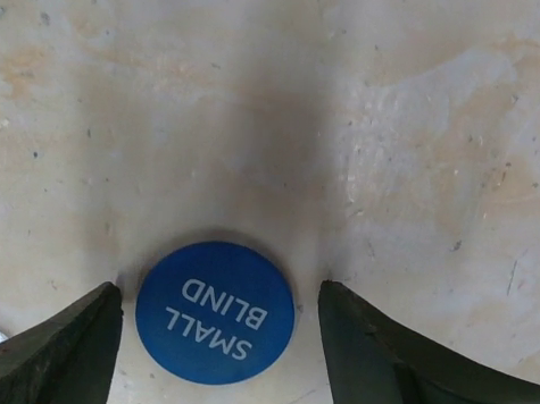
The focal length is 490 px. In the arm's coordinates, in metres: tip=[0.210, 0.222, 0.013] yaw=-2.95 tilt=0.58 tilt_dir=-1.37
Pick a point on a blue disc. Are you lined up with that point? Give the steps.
Blue disc: at (213, 310)
Spot straight below the gripper: (222, 290)
Error right in the image ~ -0.003 m
Error up in the image ~ -0.006 m
Image right, in the arm's axes = (cos(yaw), sin(yaw)) = (cos(-2.95), sin(-2.95)) = (-0.982, -0.190)
Image up, in the arm's axes = (-sin(yaw), cos(yaw)) = (0.190, -0.982)
Move = error right * image right + error up * image up = -0.003 * (-0.982, -0.190) + (-0.006) * (0.190, -0.982) = (0.002, 0.006) m
Goal = tip + move = (0.210, 0.222) + (0.002, 0.006) = (0.212, 0.228) m
Distance to move = sqrt(0.002**2 + 0.006**2) = 0.006 m
Lined up (within 0.02 m)? 0.006 < 0.02, so yes
